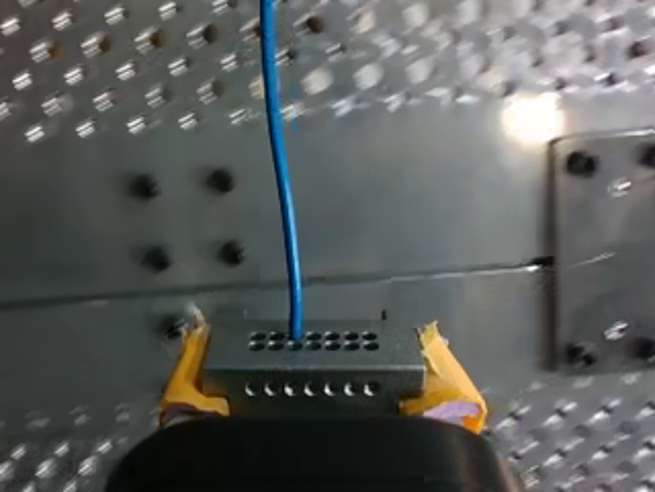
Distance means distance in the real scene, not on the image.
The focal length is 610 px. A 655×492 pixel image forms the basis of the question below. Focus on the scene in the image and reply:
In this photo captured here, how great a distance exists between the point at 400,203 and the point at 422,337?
120 mm

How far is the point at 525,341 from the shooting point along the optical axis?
0.26 metres

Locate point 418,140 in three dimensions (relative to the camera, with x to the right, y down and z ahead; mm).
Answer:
(35, -41, 242)

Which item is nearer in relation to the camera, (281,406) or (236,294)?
(281,406)

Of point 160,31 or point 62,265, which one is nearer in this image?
point 160,31

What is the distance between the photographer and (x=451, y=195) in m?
0.25

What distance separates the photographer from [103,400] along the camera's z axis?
265 millimetres

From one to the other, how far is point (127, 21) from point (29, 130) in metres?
0.06

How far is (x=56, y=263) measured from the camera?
0.25 metres

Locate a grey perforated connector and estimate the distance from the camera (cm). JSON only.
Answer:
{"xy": [314, 359], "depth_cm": 12.1}

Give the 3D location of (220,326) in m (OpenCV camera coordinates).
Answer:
(-0.024, 0.018, 0.134)

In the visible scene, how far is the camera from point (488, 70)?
23.7cm

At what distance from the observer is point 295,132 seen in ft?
0.79

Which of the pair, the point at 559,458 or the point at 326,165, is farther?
the point at 559,458

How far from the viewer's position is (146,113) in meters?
0.24

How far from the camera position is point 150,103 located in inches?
9.28

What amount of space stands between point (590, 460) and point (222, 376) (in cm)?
22.1

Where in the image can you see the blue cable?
(283, 173)

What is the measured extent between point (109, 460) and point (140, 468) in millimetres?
216
